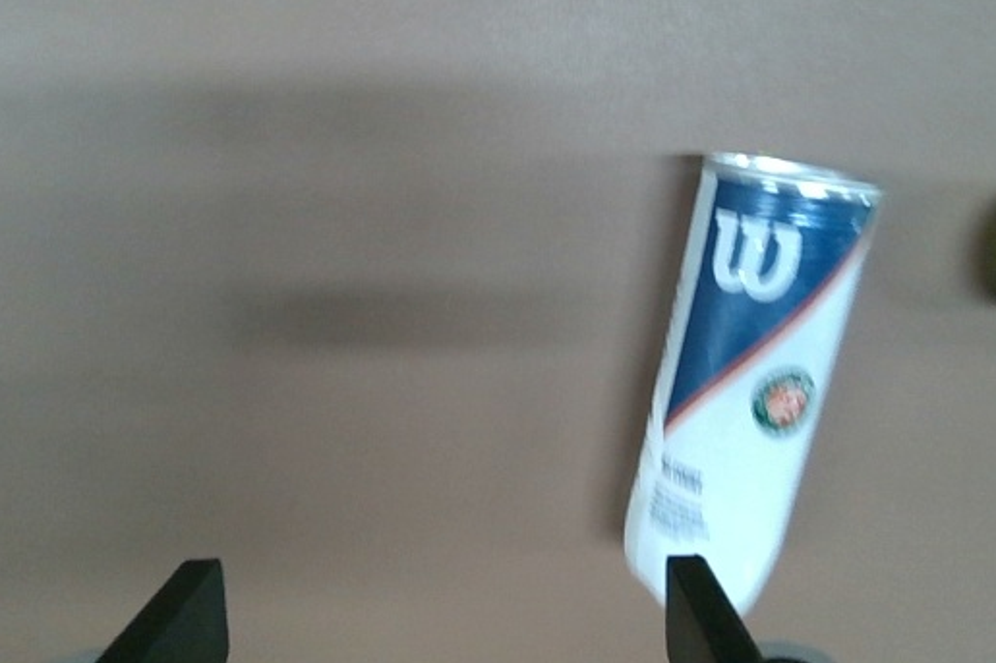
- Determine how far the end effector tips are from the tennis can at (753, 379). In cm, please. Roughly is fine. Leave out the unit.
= 19
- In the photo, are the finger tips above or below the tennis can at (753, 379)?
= below
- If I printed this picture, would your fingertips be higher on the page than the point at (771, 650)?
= yes
